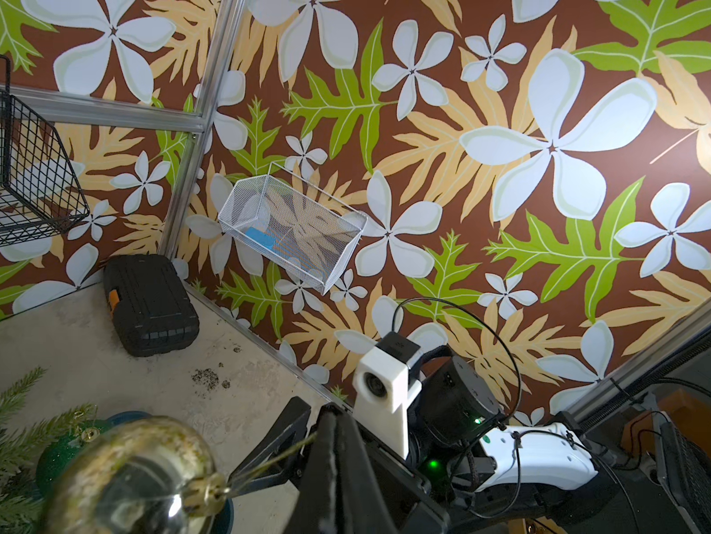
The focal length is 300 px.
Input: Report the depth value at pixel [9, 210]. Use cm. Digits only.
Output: 43.7
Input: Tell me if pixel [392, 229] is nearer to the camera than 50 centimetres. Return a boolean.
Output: False
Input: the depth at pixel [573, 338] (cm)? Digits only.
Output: 62.7
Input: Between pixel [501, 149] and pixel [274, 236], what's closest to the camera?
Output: pixel [501, 149]
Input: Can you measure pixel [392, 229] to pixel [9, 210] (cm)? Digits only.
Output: 66.3
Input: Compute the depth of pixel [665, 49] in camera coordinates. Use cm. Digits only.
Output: 46.4
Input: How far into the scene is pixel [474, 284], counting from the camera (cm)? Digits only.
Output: 64.1
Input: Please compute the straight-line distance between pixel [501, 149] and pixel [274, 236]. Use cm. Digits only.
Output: 51.7
